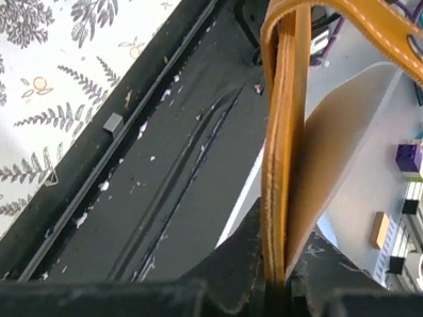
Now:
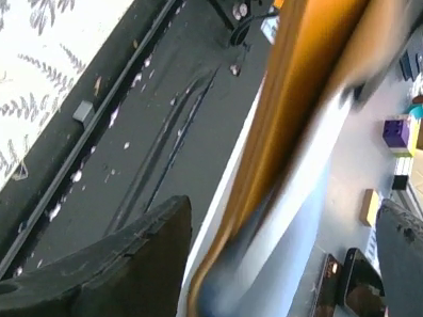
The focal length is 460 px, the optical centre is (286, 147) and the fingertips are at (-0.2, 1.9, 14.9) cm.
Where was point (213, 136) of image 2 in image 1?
[234, 152]
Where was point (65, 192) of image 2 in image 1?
[92, 201]
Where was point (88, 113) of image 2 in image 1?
[118, 125]
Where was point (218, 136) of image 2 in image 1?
[239, 152]
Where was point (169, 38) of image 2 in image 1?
[199, 56]
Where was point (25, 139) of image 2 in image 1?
[59, 147]
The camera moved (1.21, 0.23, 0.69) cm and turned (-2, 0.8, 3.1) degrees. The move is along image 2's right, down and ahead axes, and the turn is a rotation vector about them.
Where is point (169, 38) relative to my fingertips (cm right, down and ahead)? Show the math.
Match in image 1: (199, 56)
Lens distortion: small
Without the rotation = (199, 56) rotated by (2, -0.8, -3.1) degrees = (186, 44)
Parallax in x = 186 - 169 = 17 px
Pixels from centre = 186 - 286 = -100 px
Depth = (focal length * move right - pixels from centre * move ahead) / parallax = (460 * 1.21 - (-100) * 0.69) / 17 = (556.6 - (-69)) / 17 = 625.6 / 17 = 36.8 cm
Right of the camera = (x - centre x) * depth / focal length = (169 - 286) * 36.8 / 460 = -9.4 cm
Down from the camera = (y - centre y) * depth / focal length = (38 - 147) * 36.8 / 460 = -8.7 cm
From the fingertips = (right, down, depth) - fingertips = (-9.4, -8.7, 36.8) - (-0.2, 1.9, 14.9) = (-9.2, -10.6, 21.9) cm
Between the fingers? no
